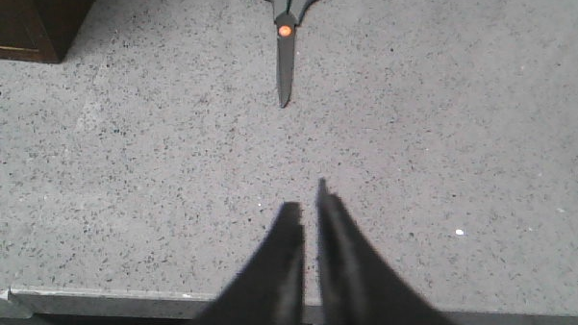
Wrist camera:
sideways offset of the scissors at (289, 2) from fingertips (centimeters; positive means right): -2.0
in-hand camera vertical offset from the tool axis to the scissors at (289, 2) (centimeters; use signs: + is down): -0.8
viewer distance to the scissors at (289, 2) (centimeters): 43.2
